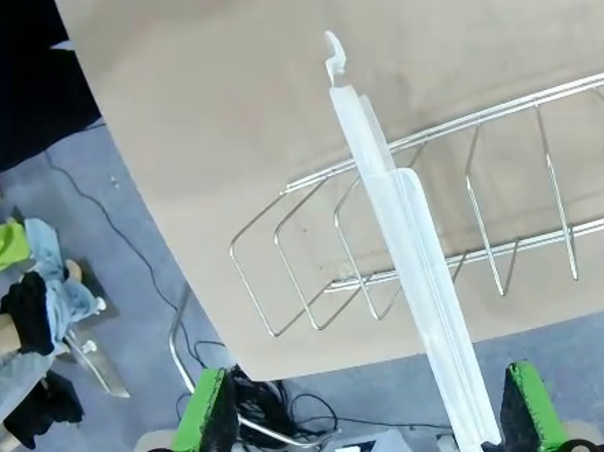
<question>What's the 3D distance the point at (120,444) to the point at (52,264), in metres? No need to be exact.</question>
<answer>1.24 m</answer>
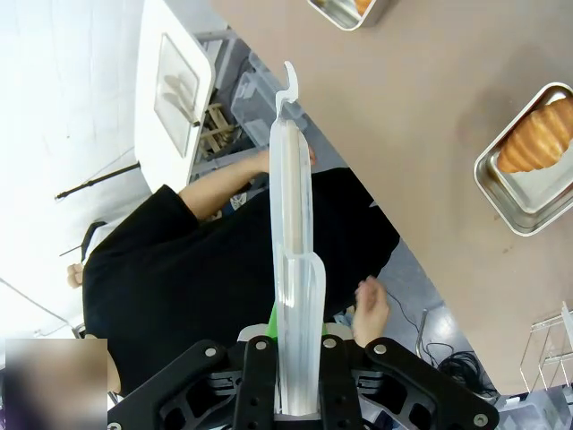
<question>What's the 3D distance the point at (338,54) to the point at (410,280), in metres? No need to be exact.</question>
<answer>1.53 m</answer>
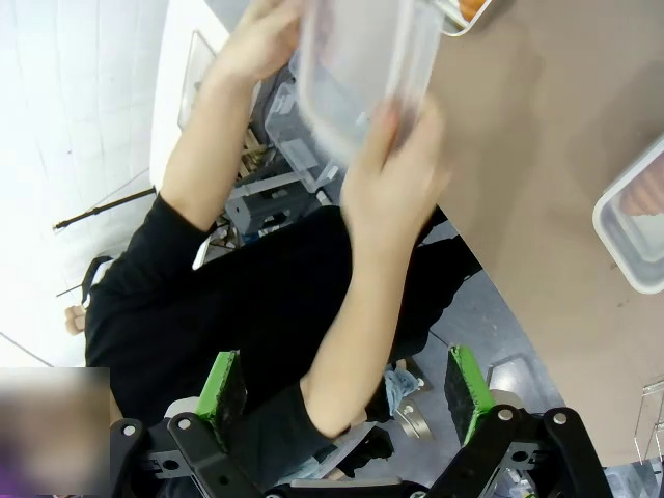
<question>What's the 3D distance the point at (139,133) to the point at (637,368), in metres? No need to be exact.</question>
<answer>2.51 m</answer>
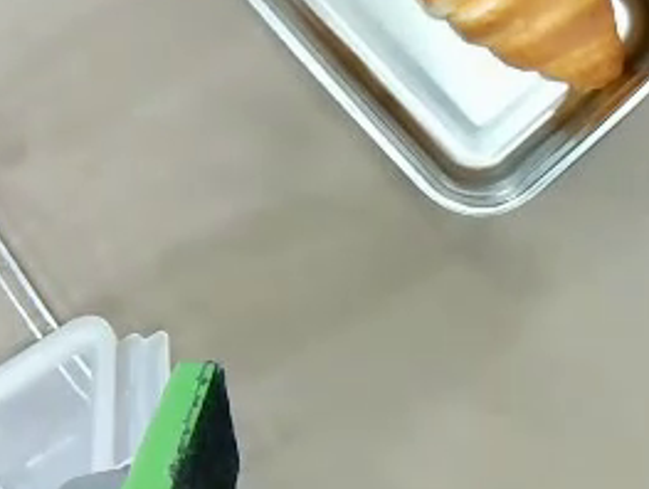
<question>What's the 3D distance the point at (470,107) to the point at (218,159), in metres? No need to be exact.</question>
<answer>0.11 m</answer>
